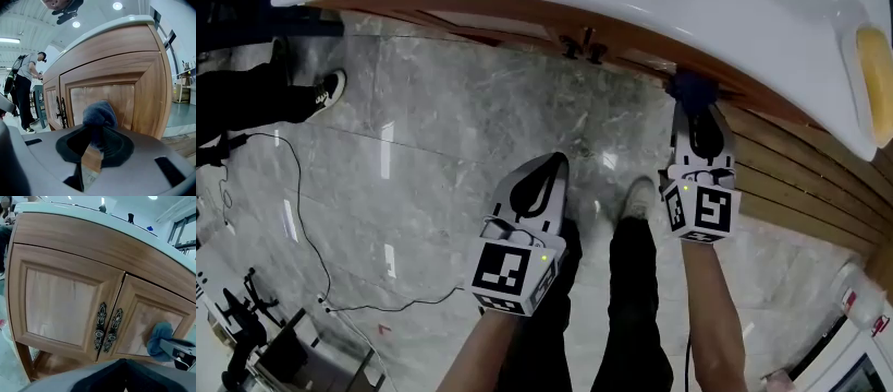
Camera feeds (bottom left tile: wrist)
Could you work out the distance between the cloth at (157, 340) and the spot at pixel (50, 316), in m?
0.293 m.
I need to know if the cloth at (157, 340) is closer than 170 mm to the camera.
No.
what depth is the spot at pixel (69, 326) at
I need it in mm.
256 mm.
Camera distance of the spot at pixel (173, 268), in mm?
192 mm.
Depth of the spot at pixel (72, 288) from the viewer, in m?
0.231 m.
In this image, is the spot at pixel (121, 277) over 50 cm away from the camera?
No.
